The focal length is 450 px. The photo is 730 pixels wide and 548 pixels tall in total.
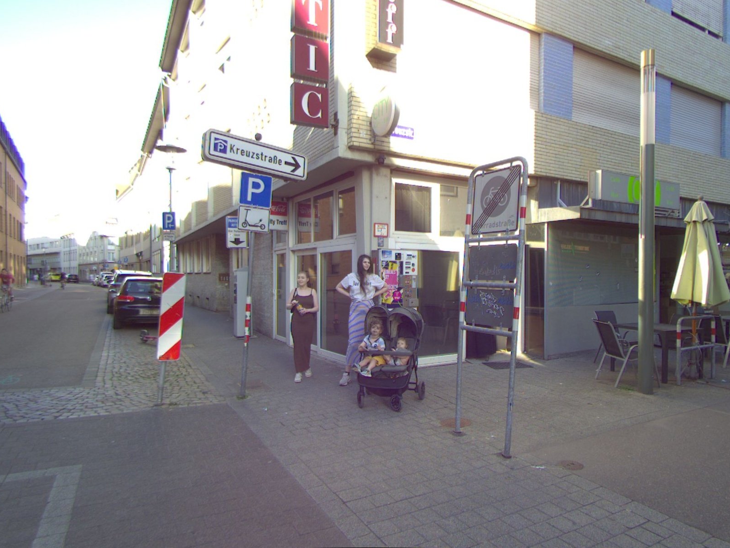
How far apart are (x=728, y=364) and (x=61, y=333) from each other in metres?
13.9

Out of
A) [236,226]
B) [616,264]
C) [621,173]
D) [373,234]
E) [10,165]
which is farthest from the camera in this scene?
[10,165]

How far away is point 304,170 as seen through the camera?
728cm

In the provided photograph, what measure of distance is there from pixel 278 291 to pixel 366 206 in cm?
452

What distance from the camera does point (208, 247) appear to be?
18919 mm

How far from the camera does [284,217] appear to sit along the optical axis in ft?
31.7

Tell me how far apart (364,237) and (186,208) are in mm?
16237

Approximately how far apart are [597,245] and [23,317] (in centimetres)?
1623

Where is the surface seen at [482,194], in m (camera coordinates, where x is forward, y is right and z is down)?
(4.35, 1.15, -0.74)

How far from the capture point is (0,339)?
9808 mm

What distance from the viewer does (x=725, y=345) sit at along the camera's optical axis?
9.28 metres

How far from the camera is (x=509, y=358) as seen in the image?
25.7 ft

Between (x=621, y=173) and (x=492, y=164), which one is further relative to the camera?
(x=621, y=173)

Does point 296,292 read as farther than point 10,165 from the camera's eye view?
No

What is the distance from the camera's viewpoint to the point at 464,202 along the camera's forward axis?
4536 mm

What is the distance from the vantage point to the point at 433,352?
750cm

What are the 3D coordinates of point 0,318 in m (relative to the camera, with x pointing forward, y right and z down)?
(14.06, -11.27, 1.32)

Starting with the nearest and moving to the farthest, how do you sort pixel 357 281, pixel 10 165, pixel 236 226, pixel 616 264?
pixel 236 226
pixel 357 281
pixel 616 264
pixel 10 165

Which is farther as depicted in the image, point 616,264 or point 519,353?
point 616,264

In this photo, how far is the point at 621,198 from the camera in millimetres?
8098

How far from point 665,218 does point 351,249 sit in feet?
20.9

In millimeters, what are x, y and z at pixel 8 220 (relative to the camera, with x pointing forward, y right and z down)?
(45975, -35997, -5205)

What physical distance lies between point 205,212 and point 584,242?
1154 cm
